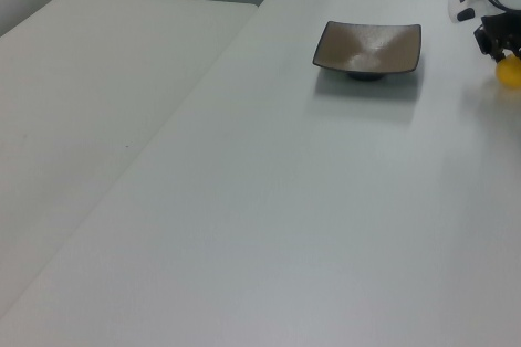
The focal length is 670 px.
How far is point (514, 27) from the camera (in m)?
1.245
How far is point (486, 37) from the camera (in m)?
1.342
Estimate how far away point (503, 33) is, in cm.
125.3
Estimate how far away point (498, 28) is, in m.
1.249
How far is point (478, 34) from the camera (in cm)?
134.3
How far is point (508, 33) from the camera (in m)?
1.252
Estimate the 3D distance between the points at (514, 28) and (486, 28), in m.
0.051
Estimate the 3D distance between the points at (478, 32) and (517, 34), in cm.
9.2
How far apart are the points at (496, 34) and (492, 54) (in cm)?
9.8
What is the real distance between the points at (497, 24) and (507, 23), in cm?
1.7
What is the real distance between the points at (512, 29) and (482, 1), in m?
0.088
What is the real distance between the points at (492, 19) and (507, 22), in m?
0.026
